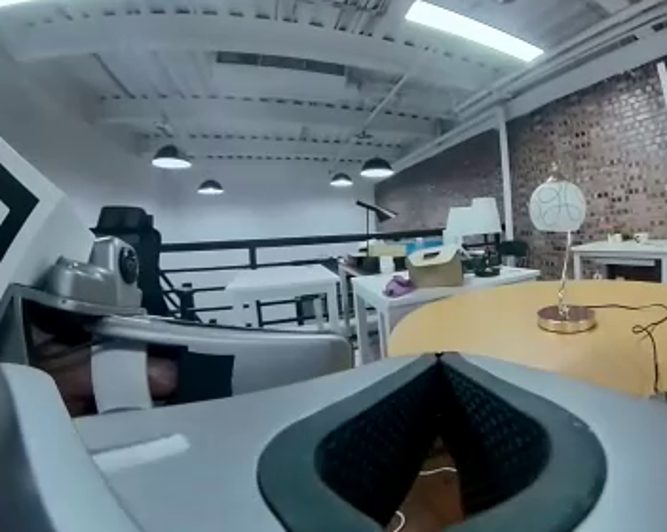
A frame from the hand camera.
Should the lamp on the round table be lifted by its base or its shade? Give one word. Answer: Base
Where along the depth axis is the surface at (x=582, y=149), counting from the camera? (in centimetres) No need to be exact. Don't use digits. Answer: One hundred ninety-five centimetres
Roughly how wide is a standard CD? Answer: A standard CD is about 12 centimetres across.
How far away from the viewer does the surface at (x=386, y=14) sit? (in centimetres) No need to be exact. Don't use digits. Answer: Two hundred one centimetres
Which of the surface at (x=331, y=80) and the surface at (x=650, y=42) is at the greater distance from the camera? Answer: The surface at (x=331, y=80)
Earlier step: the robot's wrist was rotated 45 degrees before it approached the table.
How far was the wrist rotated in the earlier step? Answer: 45 degrees
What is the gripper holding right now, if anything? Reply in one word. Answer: Nothing
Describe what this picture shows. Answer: A grey gripper is in the foreground of a workspace with a lamp on a round yellowish table, white desks, hanging lights and a brick wall.
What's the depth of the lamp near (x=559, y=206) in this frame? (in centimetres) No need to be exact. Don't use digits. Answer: Forty-six centimetres
